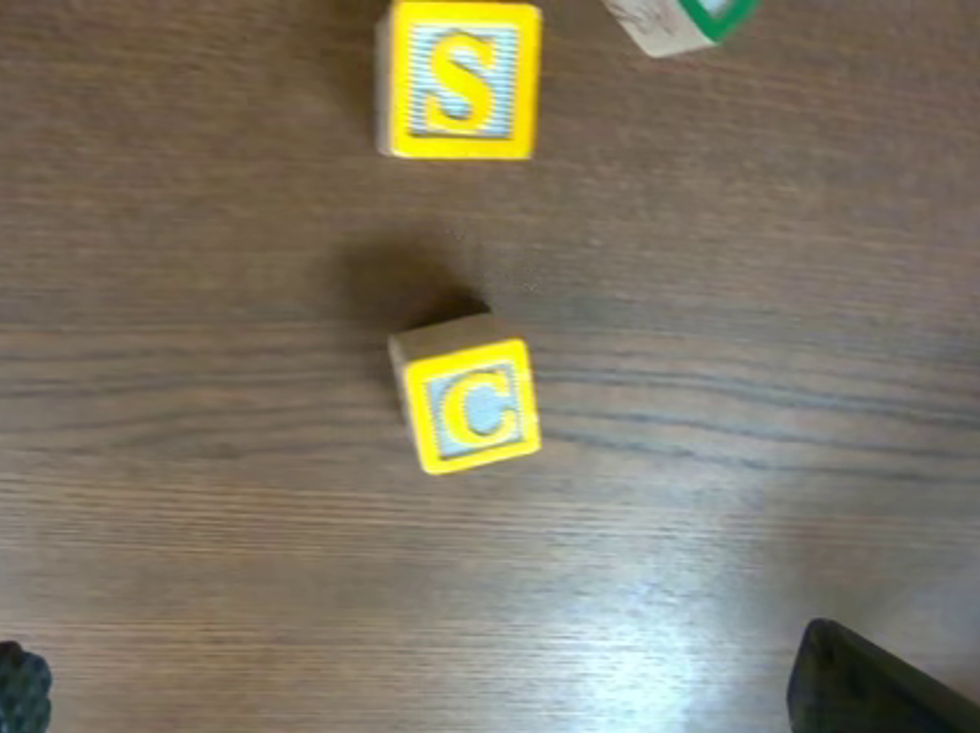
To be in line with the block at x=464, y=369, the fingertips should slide 1.7 cm right.
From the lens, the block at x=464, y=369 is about 17.8 cm away.
